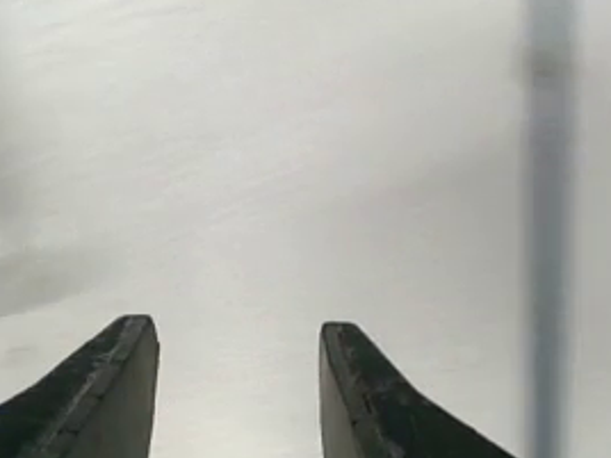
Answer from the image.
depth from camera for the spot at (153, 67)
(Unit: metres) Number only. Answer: 0.276
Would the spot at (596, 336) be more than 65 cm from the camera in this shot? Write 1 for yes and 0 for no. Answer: 0
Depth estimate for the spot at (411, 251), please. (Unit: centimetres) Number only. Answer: 29.0
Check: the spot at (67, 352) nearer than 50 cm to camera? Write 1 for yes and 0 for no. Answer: 1
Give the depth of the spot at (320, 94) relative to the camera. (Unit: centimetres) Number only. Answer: 27.7
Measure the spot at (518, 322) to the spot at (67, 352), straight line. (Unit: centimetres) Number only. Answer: 15.2
